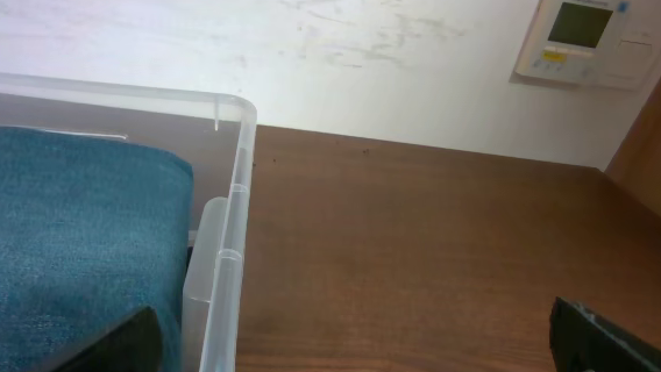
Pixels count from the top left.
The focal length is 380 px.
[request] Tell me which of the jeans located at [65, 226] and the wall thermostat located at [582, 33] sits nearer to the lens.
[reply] The jeans.
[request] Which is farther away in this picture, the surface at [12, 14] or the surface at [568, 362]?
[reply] The surface at [12, 14].
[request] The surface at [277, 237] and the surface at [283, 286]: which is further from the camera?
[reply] The surface at [277, 237].
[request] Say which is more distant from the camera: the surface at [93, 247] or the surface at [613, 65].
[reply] The surface at [613, 65].
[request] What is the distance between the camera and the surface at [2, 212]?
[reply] 199 millimetres.
